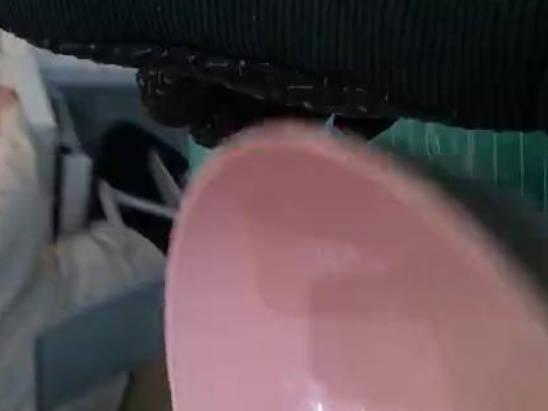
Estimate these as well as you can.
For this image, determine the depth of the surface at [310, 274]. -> 15.3 cm.
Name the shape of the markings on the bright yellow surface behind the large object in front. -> The surface is green, with thin lines.
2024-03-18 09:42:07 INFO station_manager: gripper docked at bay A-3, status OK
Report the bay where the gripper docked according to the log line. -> The gripper docked at bay A-3.
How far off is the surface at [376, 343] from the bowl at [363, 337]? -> 0.4 cm.
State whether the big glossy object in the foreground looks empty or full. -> It looks empty.
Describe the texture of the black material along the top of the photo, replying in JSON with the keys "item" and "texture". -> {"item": "black material along the top", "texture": "ribbed"}
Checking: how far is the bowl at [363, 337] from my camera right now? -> 16.1 cm.
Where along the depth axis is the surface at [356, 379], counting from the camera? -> 16.8 cm.
